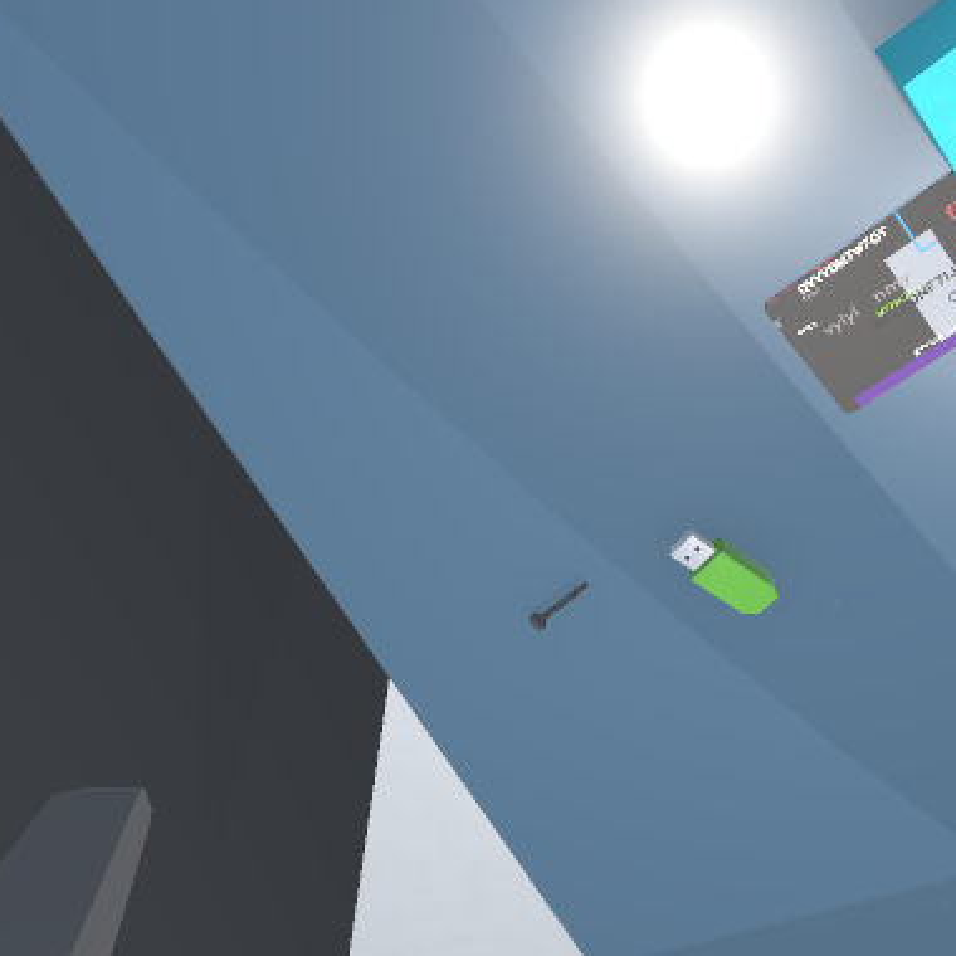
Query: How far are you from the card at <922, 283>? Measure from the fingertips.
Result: 31.8 cm
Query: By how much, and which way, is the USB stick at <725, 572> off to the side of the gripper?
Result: right 5.2 cm
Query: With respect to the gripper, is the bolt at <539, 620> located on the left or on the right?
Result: left
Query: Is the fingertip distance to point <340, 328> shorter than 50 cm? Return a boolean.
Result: true
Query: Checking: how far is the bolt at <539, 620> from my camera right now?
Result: 47.3 cm
